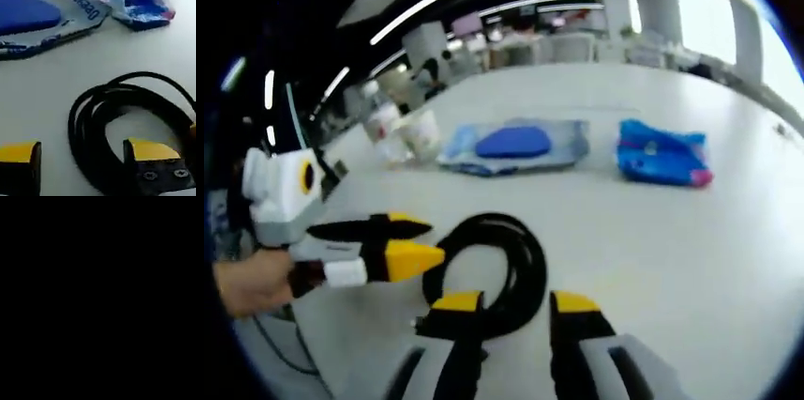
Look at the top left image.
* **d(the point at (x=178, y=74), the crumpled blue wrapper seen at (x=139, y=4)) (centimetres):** 15
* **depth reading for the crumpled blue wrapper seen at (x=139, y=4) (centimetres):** 32
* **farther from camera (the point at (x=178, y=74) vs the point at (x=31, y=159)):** point at (x=178, y=74)
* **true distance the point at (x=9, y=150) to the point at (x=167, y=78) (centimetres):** 15
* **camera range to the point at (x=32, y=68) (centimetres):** 18
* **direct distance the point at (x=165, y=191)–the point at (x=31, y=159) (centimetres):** 6
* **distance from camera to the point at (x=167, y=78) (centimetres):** 20
